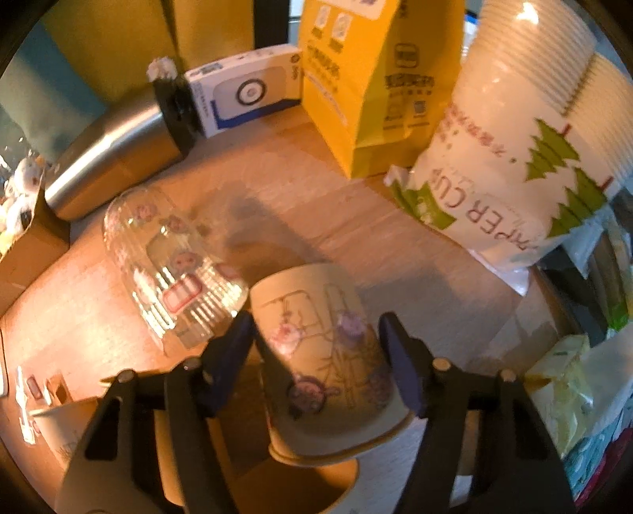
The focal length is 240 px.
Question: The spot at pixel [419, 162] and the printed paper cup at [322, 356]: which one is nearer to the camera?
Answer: That would be the printed paper cup at [322, 356].

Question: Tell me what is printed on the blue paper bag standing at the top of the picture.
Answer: The paper bag at the top is yellow, not blue, and it has dark printed text and symbols on it.

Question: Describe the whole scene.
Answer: A wooden surface is crowded with items, including a clear patterned glass lying on its side, a metallic cylinder, a small white box and a yellow bag. A plastic-wrapped stack of paper cups with green tree pictures lies at the upper right. In the foreground, the dark fingers of a gripper are on either side of an upside-down paper cup.

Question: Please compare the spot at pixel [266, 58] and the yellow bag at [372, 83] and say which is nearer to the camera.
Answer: The yellow bag at [372, 83], it seems.

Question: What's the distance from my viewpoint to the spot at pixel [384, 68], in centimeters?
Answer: Somewhere near 11.4 cm.

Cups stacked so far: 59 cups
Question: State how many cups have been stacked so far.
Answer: 59 cups have been stacked so far.

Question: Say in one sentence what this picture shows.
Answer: A black two-fingered gripper is around an upside-down printed paper cup over a cluttered wooden surface.

